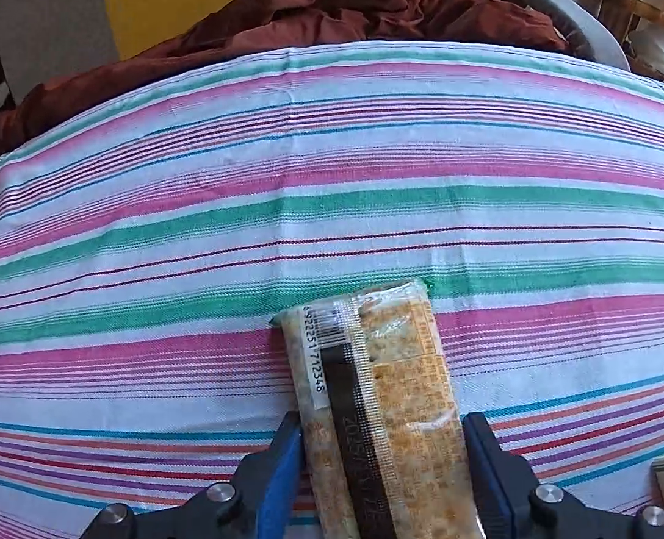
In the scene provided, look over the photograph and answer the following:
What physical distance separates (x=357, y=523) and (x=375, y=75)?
23.5cm

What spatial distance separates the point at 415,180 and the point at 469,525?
14.2 centimetres

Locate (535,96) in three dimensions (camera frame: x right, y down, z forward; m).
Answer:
(0.126, -0.119, 0.200)

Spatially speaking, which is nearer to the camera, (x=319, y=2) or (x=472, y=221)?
(x=472, y=221)

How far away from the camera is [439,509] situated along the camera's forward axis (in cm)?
8.4

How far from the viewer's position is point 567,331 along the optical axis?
0.404 feet

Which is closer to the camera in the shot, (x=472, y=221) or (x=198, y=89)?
(x=472, y=221)

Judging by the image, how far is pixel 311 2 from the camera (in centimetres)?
33.9

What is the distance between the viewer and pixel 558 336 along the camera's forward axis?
0.403 feet

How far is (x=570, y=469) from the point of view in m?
0.097

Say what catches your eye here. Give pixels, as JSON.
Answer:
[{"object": "black band", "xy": [364, 465]}]

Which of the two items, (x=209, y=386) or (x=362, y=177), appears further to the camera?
(x=362, y=177)

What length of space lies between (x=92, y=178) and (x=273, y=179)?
134 millimetres

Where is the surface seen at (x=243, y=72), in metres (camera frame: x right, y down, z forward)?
(-0.067, -0.142, 0.239)

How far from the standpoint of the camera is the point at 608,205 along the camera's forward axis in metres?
0.152

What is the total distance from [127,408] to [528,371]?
157 mm

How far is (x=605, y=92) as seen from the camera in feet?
0.673

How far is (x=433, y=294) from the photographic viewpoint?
0.137 m
